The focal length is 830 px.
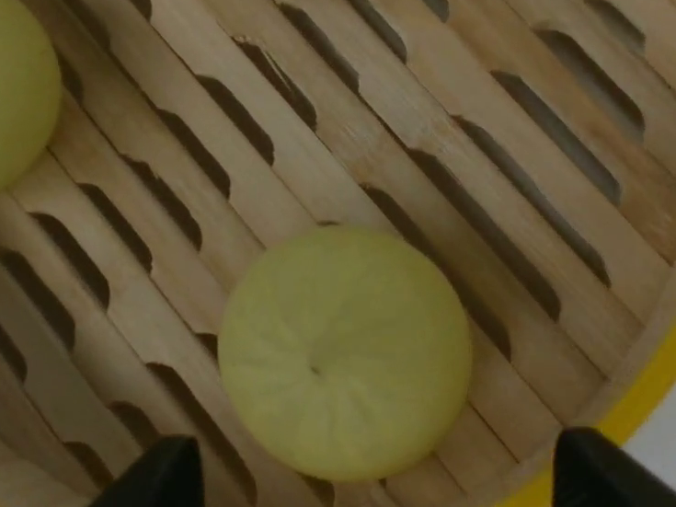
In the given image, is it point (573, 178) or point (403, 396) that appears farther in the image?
point (573, 178)

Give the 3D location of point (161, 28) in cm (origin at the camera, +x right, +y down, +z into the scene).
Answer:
(-4.8, -6.1, 22.9)

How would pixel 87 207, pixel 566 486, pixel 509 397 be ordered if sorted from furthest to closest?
pixel 87 207 > pixel 509 397 > pixel 566 486

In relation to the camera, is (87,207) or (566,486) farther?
(87,207)

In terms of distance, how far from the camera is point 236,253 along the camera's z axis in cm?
21.7

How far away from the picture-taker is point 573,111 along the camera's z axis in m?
0.210

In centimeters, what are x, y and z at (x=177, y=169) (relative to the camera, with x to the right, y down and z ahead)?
(-4.3, -2.2, 22.3)

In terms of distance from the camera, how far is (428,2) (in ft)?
0.732

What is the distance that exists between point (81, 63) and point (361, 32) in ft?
0.254

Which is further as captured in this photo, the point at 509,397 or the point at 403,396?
the point at 509,397

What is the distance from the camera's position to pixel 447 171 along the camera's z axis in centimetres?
21.5

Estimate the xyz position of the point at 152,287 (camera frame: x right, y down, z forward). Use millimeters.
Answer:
(-49, 9, 219)

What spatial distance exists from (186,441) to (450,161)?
12.2cm

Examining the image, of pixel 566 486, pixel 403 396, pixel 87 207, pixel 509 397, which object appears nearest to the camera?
pixel 566 486

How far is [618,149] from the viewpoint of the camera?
20.5 cm

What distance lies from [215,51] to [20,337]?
9.2cm

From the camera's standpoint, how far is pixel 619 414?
17.2 cm

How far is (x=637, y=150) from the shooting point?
0.204 m

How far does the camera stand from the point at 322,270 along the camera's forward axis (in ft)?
0.588

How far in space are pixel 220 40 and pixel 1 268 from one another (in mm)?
85

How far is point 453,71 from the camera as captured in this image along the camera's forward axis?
21.7 centimetres

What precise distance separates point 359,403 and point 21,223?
0.111 meters

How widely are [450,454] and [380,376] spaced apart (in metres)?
0.040
